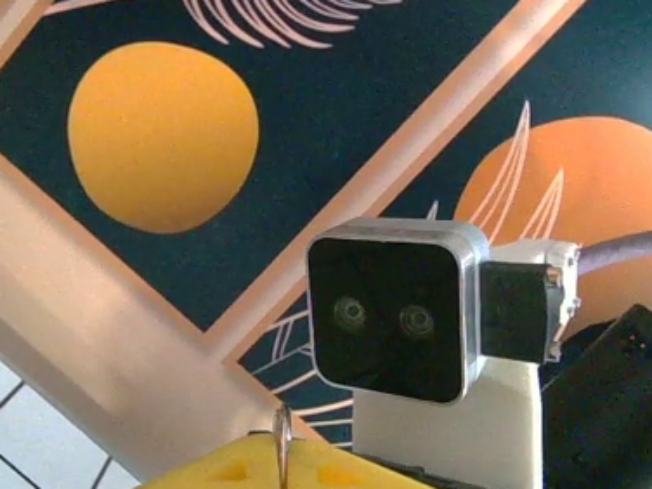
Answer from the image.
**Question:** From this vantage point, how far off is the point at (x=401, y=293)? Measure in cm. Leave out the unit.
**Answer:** 17.1

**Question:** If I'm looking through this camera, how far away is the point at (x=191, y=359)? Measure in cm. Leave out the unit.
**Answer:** 67.1

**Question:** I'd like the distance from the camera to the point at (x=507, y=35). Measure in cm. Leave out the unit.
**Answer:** 61.2

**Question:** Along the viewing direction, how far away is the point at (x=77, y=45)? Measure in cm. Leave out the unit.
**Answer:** 60.3

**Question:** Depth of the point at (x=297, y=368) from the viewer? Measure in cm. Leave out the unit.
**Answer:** 67.6

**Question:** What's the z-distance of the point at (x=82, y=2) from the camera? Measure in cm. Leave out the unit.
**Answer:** 59.5

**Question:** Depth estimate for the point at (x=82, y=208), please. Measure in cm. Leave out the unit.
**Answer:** 63.6

